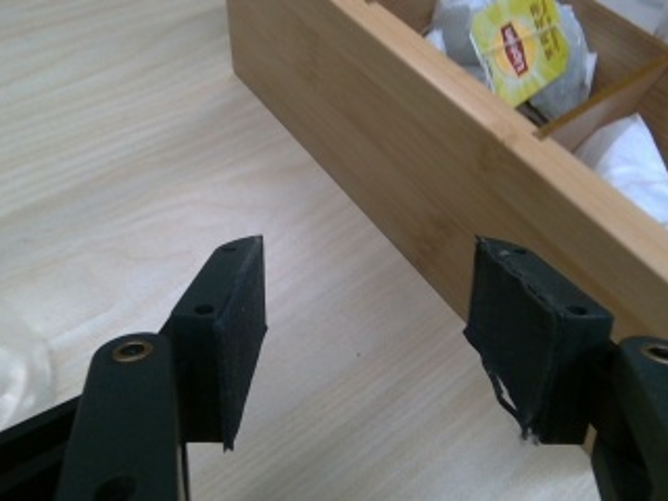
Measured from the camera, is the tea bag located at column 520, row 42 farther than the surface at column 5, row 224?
No.
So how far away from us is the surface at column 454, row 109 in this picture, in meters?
Approx. 0.124 meters.
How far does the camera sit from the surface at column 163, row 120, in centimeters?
Approx. 21.3 centimeters.
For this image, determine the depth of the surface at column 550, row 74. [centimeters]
Approx. 13.6 centimeters.
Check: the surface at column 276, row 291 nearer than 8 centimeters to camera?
No.
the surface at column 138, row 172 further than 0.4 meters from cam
No.
